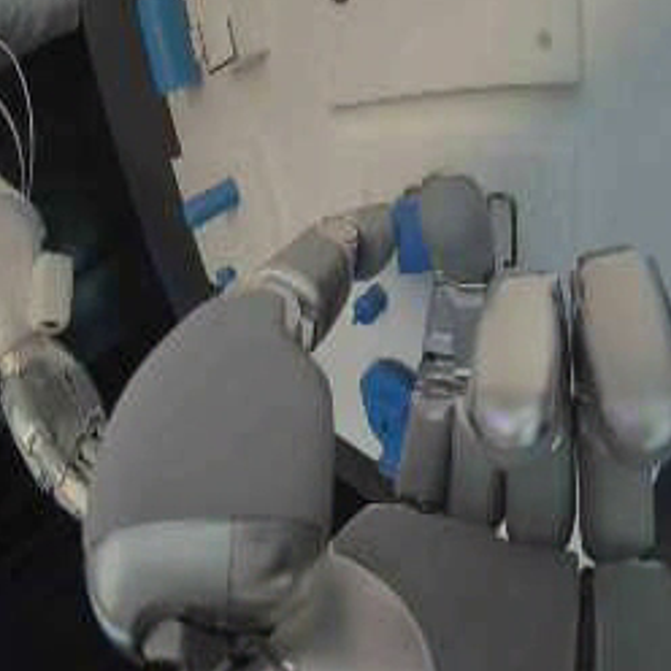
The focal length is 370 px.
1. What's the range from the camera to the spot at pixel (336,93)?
About 14.2 cm.
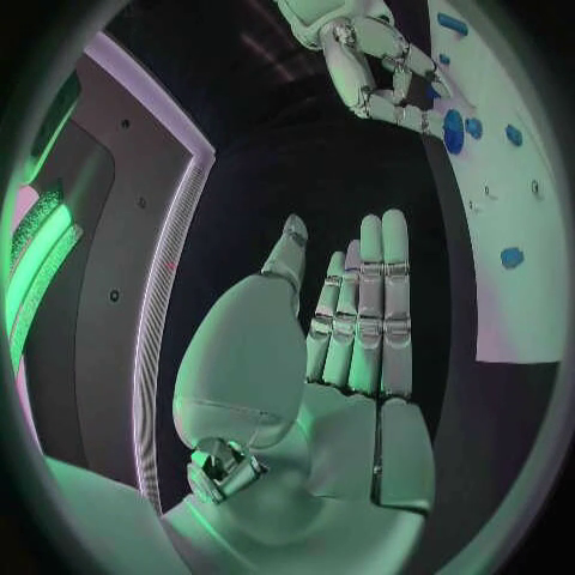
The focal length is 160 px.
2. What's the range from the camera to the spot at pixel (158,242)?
About 114.3 cm.
